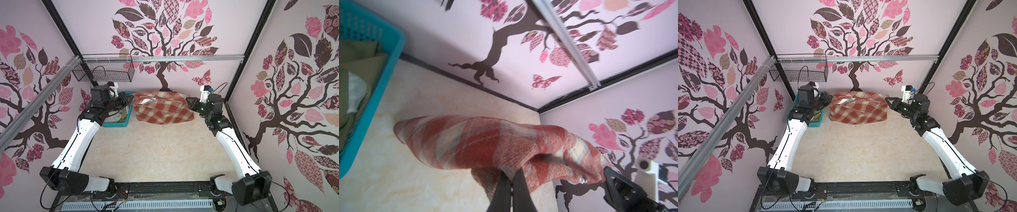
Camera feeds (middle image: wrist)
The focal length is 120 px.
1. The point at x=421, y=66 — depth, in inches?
17.0 inches
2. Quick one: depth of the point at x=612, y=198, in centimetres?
28.3 centimetres
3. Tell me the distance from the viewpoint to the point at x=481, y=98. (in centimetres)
57.3 centimetres
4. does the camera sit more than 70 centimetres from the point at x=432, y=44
no
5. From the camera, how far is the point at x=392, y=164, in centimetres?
29.4 centimetres
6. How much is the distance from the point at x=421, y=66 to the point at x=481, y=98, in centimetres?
25.4 centimetres
